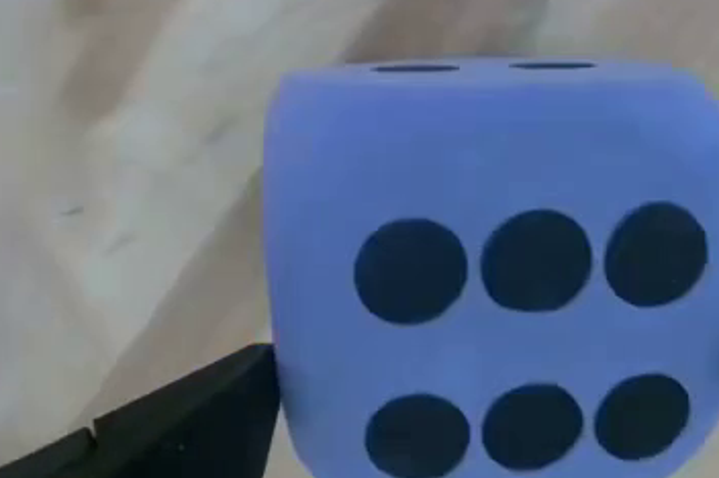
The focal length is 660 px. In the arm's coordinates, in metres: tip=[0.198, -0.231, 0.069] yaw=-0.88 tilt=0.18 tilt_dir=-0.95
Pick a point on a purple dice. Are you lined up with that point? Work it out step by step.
Purple dice: pixel (509, 211)
Spot straight below the gripper: (509, 361)
Error right in the image ≈ -0.003 m
Error up in the image ≈ 0.029 m
Image right, in the arm's axes = (cos(yaw), sin(yaw)) = (cos(-0.88), sin(-0.88)) = (0.637, -0.771)
Image up, in the arm's axes = (-sin(yaw), cos(yaw)) = (0.771, 0.637)
Move = error right × image right + error up × image up = -0.003 × (0.637, -0.771) + 0.029 × (0.771, 0.637) = (0.020, 0.021) m
Goal = tip + move = (0.198, -0.231) + (0.020, 0.021) = (0.218, -0.210) m
Distance to move = √(0.020² + 0.021²) = 0.029 m
Lined up (within 0.02 m)? 0.029 ≥ 0.02, so no
